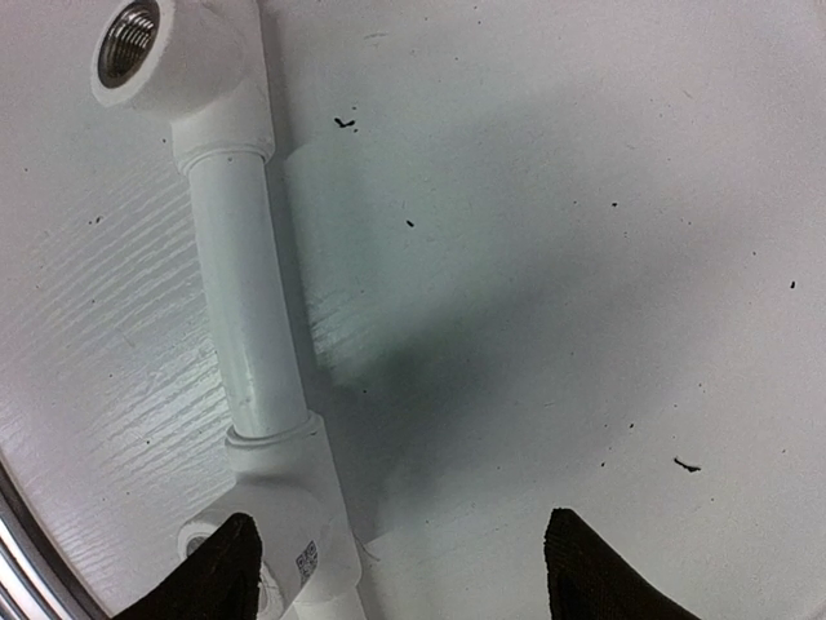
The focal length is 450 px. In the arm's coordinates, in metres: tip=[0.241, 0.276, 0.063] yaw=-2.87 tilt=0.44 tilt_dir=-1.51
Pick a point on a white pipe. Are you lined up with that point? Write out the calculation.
White pipe: at (227, 181)
Going straight down, the gripper lands at: (392, 442)
Error right in the image ≈ -0.052 m
Error up in the image ≈ 0.089 m
Image right, in the arm's axes = (cos(yaw), sin(yaw)) = (cos(-2.87), sin(-2.87)) = (-0.963, -0.268)
Image up, in the arm's axes = (-sin(yaw), cos(yaw)) = (0.268, -0.963)
Move = error right × image right + error up × image up = -0.052 × (-0.963, -0.268) + 0.089 × (0.268, -0.963) = (0.074, -0.072) m
Goal = tip + move = (0.241, 0.276) + (0.074, -0.072) = (0.315, 0.204) m
Length of the move = √(0.074² + (-0.072)²) = 0.103 m
Lined up (within 0.02 m)? 0.103 ≥ 0.02, so no
